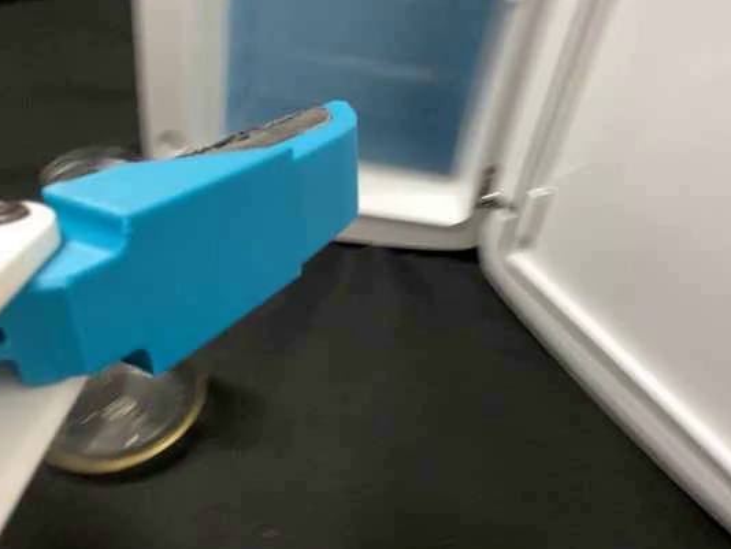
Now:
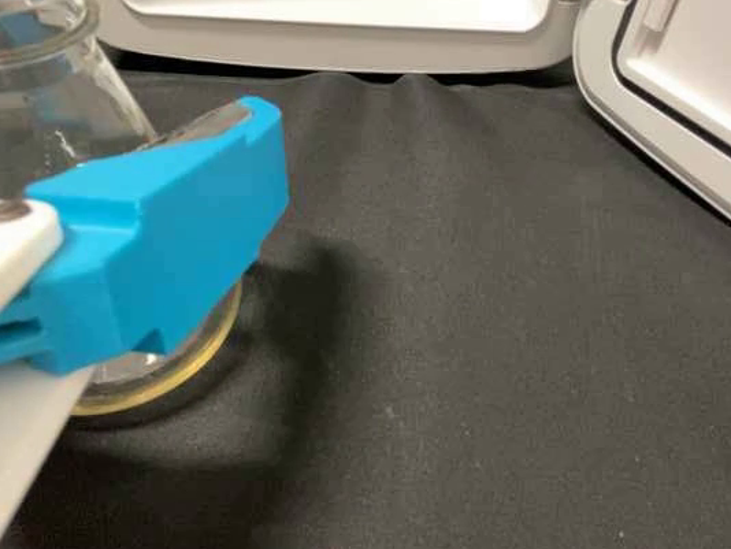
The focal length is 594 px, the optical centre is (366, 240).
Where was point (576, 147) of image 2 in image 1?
[480, 306]
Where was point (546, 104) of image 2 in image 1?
[465, 275]
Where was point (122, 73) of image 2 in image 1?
hidden
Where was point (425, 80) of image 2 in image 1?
[383, 250]
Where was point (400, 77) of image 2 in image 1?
[365, 247]
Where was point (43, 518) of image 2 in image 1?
[108, 499]
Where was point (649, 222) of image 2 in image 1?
[517, 362]
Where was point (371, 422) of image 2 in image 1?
[313, 467]
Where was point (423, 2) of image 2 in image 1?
[387, 197]
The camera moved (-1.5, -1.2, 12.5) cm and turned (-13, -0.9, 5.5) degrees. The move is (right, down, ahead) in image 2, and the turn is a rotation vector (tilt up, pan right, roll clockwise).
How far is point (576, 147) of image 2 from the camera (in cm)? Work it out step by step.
Match in image 1: (480, 306)
Lens distortion: small
Corrected for the turn = (480, 306) rotated by (13, 0.9, -5.5) degrees = (489, 159)
Disparity in x = 489 - 576 = -87 px
Pixels from centre = 489 - 366 = 123 px
Depth = (focal length * move right - pixels from centre * move ahead) / disparity = (594 * (-1.5) - 123 * 12.5) / (-87) = (-891 - 1537.5) / (-87) = -2428.5 / (-87) = 27.9 cm
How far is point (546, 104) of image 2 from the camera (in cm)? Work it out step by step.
Match in image 1: (465, 275)
Lens distortion: small
Corrected for the turn = (465, 275) rotated by (13, 0.9, -5.5) degrees = (473, 129)
Disparity in x = 473 - 546 = -73 px
Pixels from centre = 473 - 366 = 107 px
Depth = (focal length * move right - pixels from centre * move ahead) / disparity = (594 * (-1.5) - 107 * 12.5) / (-73) = (-891 - 1337.5) / (-73) = -2228.5 / (-73) = 30.5 cm
